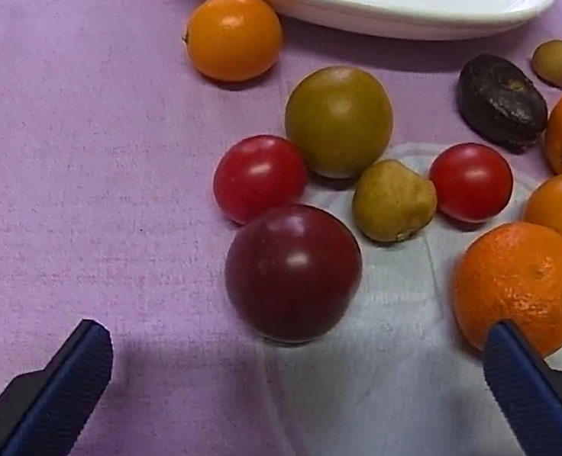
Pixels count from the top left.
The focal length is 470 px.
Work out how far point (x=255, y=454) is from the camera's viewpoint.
Approx. 12.1 cm.

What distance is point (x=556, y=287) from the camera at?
Approx. 11.8 cm.

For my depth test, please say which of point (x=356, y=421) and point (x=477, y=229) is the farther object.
Point (x=477, y=229).

